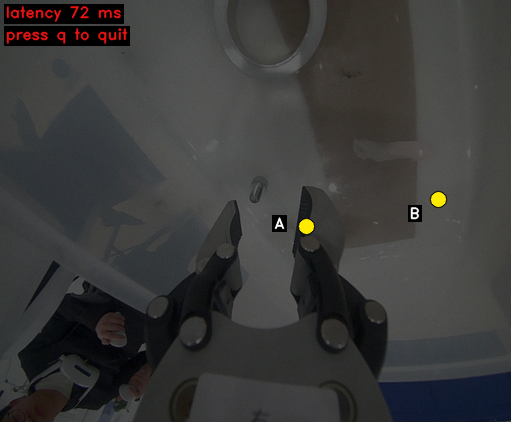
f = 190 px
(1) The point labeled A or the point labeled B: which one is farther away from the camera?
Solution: the point labeled B
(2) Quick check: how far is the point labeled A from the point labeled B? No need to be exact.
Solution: about 0.12 metres
